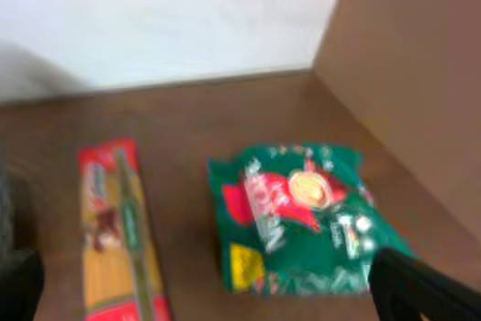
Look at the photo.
- From the camera's view, if a tape measure were pulled out from the gripper to reach the pasta pack, which way would it extend, right or left?
- left
- Pushed sideways the short way to the frame's border, which border does the pasta pack hit, left or right?
- left
